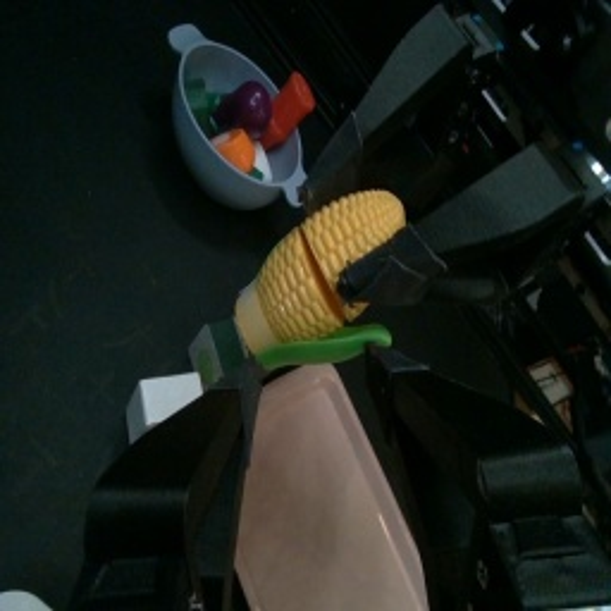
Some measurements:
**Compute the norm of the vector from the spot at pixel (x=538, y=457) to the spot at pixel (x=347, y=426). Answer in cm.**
approx. 25.3 cm

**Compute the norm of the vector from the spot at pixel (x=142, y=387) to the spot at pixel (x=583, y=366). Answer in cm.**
approx. 74.7 cm

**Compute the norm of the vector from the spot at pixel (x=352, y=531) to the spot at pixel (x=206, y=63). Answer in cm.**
approx. 32.1 cm

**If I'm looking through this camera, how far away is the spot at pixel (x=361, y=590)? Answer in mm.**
approx. 280 mm

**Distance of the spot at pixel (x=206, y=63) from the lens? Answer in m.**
approx. 0.329 m

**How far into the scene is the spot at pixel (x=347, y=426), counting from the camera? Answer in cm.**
approx. 32.0 cm

